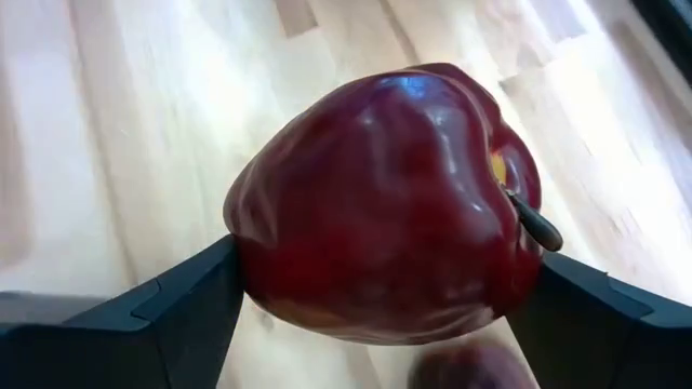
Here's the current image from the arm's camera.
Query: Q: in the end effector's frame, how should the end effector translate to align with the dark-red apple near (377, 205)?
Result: left by 0.4 cm; up by 2.9 cm
